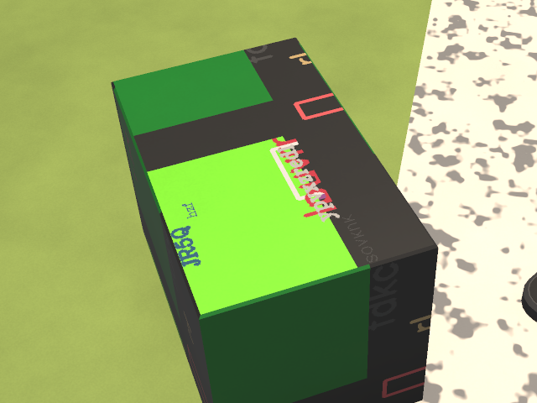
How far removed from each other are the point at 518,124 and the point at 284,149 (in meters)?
0.164

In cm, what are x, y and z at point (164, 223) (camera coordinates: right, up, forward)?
(-3.1, -0.7, 26.7)

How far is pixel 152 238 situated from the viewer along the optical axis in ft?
1.087

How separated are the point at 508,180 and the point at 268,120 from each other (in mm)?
133

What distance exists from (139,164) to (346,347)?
0.089 m

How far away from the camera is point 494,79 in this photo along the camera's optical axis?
17.12 inches

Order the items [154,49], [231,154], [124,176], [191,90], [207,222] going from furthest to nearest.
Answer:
[154,49] → [124,176] → [191,90] → [231,154] → [207,222]

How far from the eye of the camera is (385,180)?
27.4cm

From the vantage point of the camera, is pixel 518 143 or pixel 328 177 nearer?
pixel 328 177

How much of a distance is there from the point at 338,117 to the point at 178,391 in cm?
11.0

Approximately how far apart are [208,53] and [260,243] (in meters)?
0.227

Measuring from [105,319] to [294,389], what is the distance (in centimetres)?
9.6

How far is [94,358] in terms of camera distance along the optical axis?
0.328m

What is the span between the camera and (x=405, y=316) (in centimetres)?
27.0

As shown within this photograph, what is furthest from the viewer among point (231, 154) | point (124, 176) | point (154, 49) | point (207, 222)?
point (154, 49)

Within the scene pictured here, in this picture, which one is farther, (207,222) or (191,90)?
(191,90)

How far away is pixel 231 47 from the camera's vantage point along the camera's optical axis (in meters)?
0.468

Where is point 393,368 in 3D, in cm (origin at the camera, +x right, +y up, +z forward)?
(4.0, -5.3, 28.7)

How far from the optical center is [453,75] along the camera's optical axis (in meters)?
0.439

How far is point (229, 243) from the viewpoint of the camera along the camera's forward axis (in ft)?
0.849

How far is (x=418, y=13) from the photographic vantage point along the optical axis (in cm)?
48.1

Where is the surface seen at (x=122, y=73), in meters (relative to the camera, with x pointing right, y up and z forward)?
(-0.074, 0.065, 0.457)

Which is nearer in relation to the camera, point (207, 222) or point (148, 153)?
point (207, 222)
